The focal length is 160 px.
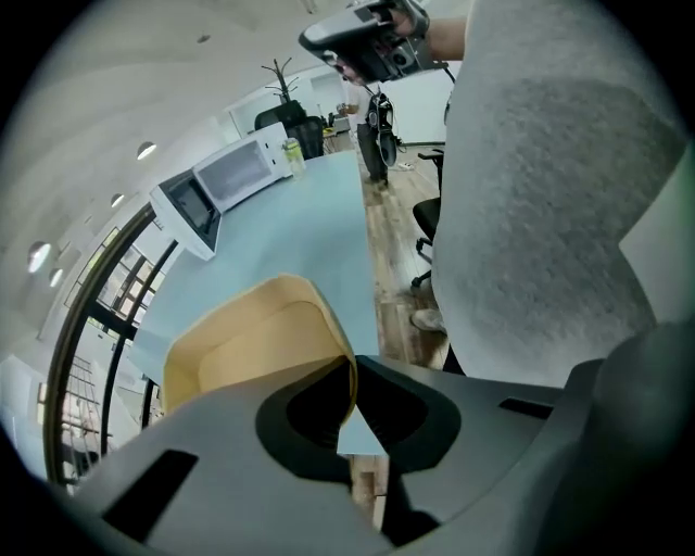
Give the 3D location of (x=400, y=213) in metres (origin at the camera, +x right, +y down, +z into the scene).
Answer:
(0.519, -0.637, 1.553)

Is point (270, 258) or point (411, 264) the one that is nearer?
point (270, 258)

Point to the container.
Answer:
(244, 337)

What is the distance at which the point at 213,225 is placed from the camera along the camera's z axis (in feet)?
1.540

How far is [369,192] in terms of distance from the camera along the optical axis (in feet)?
6.203

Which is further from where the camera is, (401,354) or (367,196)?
(367,196)

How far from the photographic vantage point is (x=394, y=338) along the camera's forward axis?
901 mm

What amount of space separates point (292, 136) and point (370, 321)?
1.261 metres

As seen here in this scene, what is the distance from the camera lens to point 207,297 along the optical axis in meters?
0.316

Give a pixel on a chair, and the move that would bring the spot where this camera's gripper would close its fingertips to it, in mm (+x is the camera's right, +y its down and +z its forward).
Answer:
(429, 223), offset (402, -324, 651)

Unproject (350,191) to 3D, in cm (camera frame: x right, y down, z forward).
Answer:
(0.5, -26.3, 47.4)

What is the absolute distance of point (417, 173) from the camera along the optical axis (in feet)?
6.789

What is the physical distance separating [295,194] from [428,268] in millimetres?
994

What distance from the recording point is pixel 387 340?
0.902 m

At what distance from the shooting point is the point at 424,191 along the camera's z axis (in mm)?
1736

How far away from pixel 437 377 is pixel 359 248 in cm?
26.9

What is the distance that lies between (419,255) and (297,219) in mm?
1040

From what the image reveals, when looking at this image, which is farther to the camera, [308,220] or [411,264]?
[411,264]

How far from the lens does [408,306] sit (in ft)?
3.261
